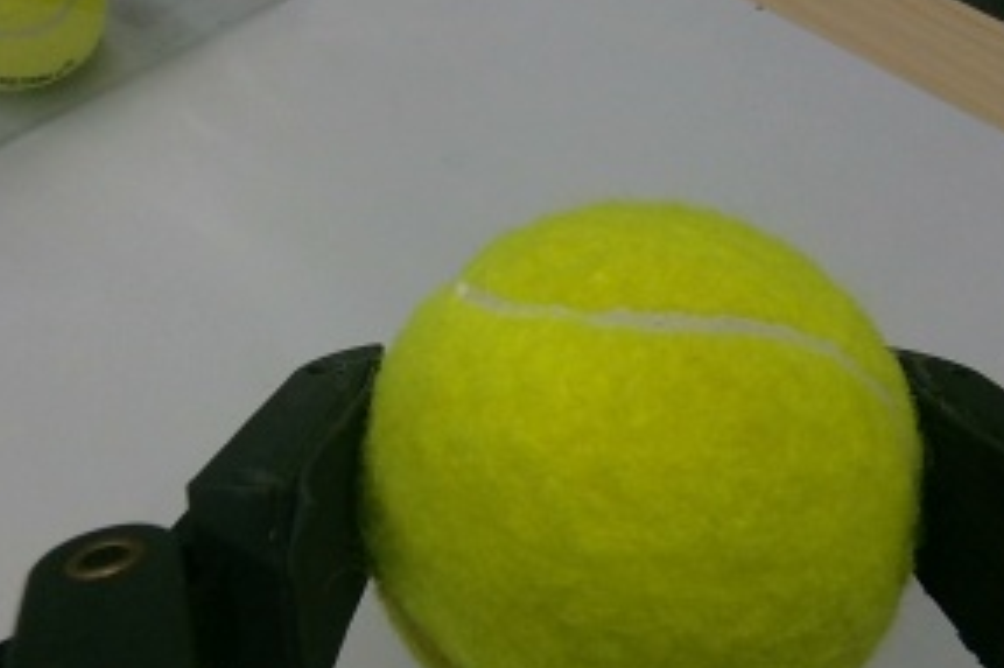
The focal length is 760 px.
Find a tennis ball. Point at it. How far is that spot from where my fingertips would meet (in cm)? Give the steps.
Where the fingertips would meet: at (625, 396), depth ≈ 11.2 cm
Tennis ball: at (645, 445), depth ≈ 7.0 cm
Ahead = object depth - fingertip depth = 7.0 - 11.2 = -4.2 cm
Right of the fingertips ≈ -0.2 cm
Down from the fingertips ≈ 0.2 cm
Total distance = √(ahead² + right² + down²) = √((-4.2)² + (-0.2)² + 0.2²) = 4.2 cm
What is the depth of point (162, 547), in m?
0.065
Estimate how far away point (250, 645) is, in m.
0.069
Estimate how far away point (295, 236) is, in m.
0.236
